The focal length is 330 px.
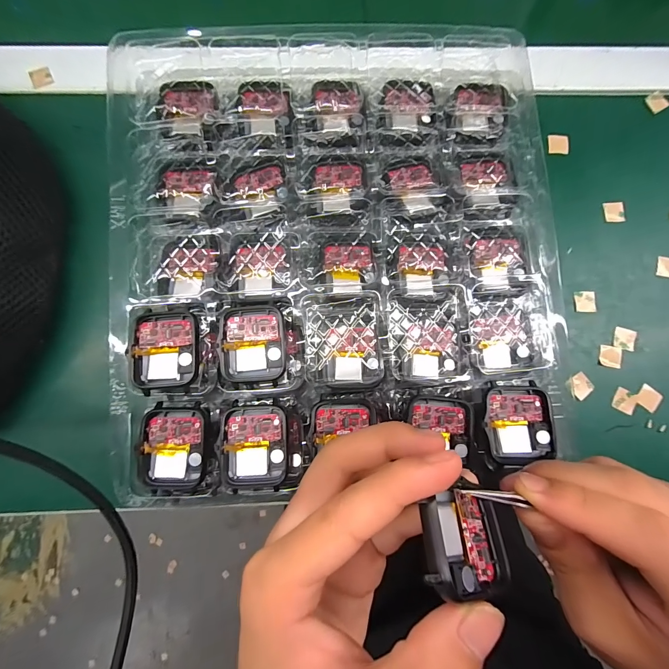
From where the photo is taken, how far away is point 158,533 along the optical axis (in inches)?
33.03

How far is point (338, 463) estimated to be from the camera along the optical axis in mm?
144

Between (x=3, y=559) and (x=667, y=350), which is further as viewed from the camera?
(x=3, y=559)

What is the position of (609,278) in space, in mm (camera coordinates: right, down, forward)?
(202, -41, 239)

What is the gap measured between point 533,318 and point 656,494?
0.341 feet

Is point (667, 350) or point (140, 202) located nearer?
point (140, 202)

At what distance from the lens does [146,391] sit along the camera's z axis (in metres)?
0.18

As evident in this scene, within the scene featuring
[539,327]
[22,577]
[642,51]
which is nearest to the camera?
[539,327]

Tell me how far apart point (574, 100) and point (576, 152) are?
39 millimetres

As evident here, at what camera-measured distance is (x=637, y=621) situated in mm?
131

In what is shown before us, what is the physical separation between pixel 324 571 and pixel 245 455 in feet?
0.28

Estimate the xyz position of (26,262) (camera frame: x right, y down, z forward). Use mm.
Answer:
(-191, -45, 202)

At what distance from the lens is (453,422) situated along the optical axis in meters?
0.18

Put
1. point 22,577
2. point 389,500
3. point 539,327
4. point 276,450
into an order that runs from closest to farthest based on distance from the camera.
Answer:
1. point 389,500
2. point 276,450
3. point 539,327
4. point 22,577

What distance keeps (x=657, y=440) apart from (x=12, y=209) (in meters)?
0.45

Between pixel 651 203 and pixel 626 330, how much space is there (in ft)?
0.36

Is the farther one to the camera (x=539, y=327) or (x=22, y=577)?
(x=22, y=577)

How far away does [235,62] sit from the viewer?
21.3 cm

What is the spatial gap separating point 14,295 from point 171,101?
15.7 centimetres

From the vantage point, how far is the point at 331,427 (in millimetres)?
184

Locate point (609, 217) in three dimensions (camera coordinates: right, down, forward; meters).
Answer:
(0.208, -0.089, 0.247)

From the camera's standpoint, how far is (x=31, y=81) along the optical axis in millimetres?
244

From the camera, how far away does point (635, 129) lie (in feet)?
0.86
